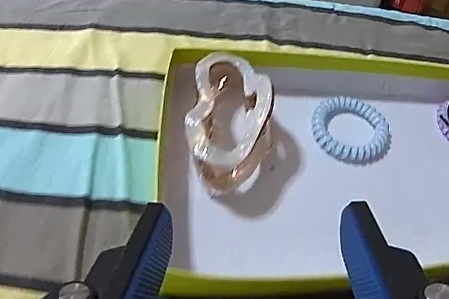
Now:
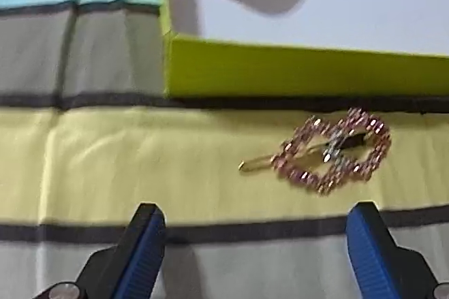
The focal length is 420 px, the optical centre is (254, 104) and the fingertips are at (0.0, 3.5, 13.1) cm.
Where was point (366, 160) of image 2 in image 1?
out of view
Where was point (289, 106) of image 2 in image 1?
out of view
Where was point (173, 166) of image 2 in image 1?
out of view
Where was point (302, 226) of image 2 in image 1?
out of view
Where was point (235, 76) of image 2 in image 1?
[214, 290]
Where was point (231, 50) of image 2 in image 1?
[211, 281]
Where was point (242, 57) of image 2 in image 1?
[217, 285]
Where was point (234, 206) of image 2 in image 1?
out of view
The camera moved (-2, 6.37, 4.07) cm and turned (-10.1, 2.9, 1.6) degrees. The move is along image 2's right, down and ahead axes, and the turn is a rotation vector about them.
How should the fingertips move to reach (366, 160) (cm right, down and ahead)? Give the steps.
Match in image 1: out of view, so can't triangulate
Estimated depth: about 16.0 cm
Right of the camera = (x - centre x) * depth / focal length = (366 - 254) * 16.0 / 420 = 4.3 cm
Down from the camera = (y - centre y) * depth / focal length = (160 - 104) * 16.0 / 420 = 2.1 cm
From the fingertips = (right, down, depth) - fingertips = (4.3, 2.1, 16.0) - (0.0, 3.5, 13.1) = (4.3, -1.4, 2.9) cm
Would closing now pinch that exact spot? no
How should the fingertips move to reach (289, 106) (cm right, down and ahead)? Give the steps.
Match in image 1: out of view, so can't triangulate
Estimated depth: about 16.8 cm
Right of the camera = (x - centre x) * depth / focal length = (289 - 254) * 16.8 / 420 = 1.4 cm
Down from the camera = (y - centre y) * depth / focal length = (106 - 104) * 16.8 / 420 = 0.1 cm
From the fingertips = (right, down, depth) - fingertips = (1.4, 0.1, 16.8) - (0.0, 3.5, 13.1) = (1.4, -3.4, 3.7) cm
Would closing now pinch that exact spot? no
